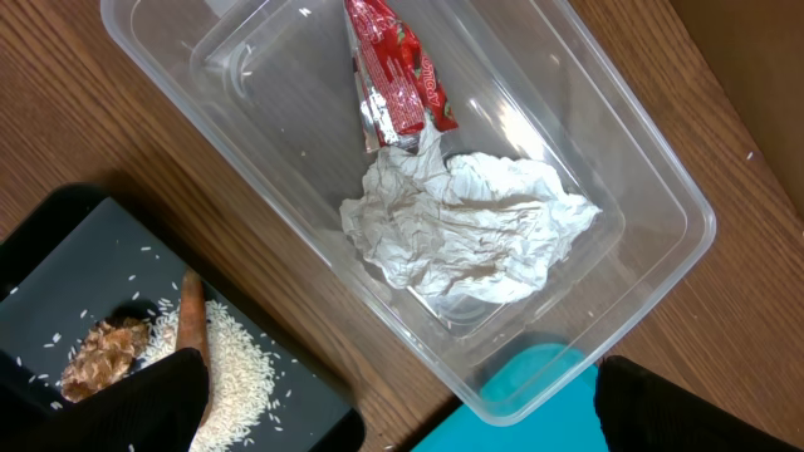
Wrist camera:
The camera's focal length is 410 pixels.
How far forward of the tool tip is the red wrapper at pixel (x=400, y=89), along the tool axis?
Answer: 21.3 centimetres
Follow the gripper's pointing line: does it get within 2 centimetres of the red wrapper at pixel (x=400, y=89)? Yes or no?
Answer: no
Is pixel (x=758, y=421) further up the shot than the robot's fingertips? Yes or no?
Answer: no
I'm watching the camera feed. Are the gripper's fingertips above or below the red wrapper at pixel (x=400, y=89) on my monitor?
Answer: below
